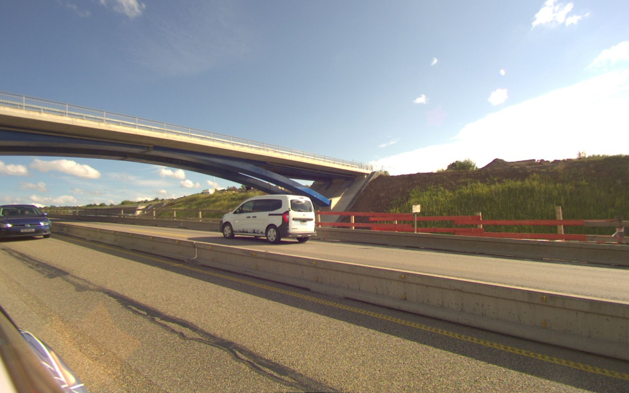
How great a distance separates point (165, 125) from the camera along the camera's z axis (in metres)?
30.3

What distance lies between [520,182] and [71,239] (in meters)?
44.6

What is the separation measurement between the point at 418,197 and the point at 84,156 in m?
40.4

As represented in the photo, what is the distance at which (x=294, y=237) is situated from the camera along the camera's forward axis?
36.4ft

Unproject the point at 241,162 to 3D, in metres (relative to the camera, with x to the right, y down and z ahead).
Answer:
(-8.35, -3.91, 39.86)

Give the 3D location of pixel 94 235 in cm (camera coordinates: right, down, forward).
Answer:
(-830, 152, 1259)

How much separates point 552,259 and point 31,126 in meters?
31.3

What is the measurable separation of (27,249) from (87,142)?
1995 cm

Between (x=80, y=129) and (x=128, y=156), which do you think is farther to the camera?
(x=128, y=156)

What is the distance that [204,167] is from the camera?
137ft

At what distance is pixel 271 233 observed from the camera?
11.8m

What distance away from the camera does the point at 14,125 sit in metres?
23.3

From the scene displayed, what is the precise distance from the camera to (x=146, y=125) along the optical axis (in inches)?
1141

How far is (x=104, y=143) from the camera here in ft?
93.2

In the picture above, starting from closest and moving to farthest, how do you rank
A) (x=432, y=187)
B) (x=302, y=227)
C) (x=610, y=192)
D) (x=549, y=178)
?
(x=302, y=227), (x=610, y=192), (x=549, y=178), (x=432, y=187)

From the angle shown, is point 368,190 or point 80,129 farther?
point 368,190

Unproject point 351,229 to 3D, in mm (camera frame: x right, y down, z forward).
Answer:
(1458, 1159, 11393)

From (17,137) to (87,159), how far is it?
963 cm

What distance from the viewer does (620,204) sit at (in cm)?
3131

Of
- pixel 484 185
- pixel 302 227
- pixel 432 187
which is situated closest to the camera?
pixel 302 227

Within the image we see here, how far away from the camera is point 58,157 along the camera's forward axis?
103 ft

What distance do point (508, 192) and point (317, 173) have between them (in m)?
25.7

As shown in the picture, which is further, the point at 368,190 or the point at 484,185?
the point at 368,190
